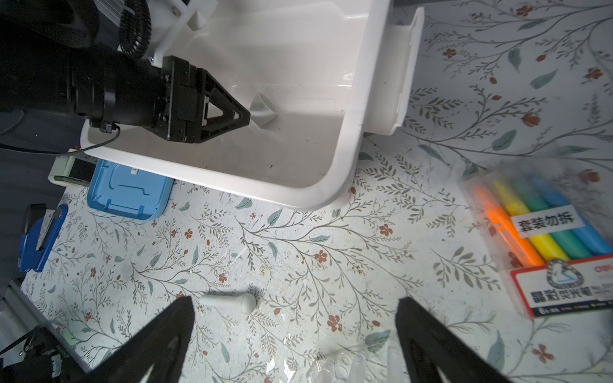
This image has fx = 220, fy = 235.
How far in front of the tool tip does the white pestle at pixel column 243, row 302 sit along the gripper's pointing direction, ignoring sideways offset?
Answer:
135mm.
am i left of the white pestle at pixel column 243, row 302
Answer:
No.
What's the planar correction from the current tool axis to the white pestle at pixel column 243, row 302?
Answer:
Left by 68mm; down by 178mm.
